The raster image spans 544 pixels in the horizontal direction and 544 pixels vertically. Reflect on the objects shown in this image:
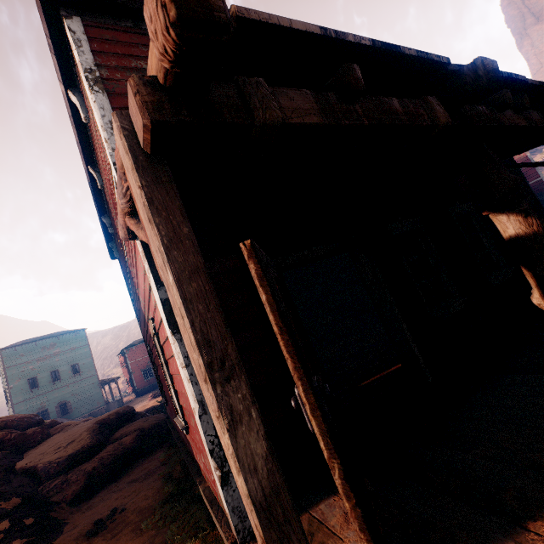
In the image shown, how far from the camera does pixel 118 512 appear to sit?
618 cm

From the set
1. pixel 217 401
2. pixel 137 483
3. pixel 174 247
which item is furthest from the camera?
pixel 137 483

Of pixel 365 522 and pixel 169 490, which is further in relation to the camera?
pixel 169 490

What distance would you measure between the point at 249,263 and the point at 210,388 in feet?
3.18

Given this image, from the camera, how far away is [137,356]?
3978 centimetres

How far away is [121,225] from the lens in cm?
236

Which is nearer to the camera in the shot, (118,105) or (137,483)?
(118,105)

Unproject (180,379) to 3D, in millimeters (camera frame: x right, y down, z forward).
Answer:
(-1046, 1231, 3113)

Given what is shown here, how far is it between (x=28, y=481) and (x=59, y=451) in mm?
1020

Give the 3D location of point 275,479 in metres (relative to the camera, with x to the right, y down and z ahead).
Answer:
(0.01, 0.70, 0.91)

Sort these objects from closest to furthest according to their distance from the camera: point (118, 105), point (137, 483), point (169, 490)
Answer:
point (118, 105) < point (169, 490) < point (137, 483)

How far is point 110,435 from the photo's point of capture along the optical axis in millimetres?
10328

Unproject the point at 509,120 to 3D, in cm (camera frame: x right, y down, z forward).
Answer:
(212, -135, 243)

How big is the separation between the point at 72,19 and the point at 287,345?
15.3 feet

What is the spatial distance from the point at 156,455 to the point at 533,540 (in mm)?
10441

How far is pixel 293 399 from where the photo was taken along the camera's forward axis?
173 cm

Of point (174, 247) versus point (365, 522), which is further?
point (365, 522)

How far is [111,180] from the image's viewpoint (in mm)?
3732

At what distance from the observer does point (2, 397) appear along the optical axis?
254ft

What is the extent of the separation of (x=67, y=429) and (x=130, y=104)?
15040 mm

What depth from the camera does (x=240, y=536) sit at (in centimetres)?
233

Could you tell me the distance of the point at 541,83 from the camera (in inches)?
97.7

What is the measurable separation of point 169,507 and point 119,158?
6.68 meters
